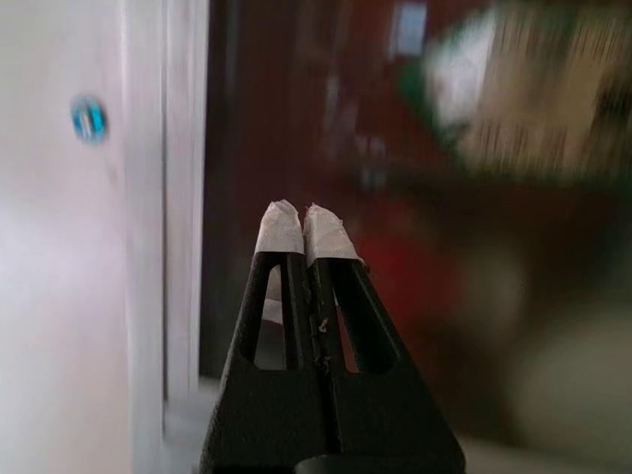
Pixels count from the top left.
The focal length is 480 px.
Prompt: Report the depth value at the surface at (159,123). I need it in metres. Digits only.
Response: 0.385

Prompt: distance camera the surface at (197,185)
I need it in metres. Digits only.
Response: 0.409

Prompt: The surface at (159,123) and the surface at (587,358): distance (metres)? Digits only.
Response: 0.400

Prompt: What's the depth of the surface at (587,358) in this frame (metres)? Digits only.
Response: 0.427

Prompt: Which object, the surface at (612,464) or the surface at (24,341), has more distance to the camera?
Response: surface at (24,341)

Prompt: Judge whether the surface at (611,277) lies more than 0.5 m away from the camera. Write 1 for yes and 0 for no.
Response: 0

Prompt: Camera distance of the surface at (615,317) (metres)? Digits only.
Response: 0.419

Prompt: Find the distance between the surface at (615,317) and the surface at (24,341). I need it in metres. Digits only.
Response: 0.816

